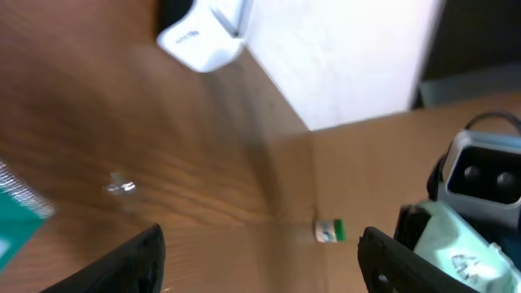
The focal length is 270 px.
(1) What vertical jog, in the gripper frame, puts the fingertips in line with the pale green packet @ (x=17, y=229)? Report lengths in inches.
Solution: 1.4 in down
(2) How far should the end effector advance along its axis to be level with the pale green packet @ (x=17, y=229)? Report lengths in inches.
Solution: 1.7 in
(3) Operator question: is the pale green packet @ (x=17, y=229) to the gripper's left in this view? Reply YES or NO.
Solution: YES
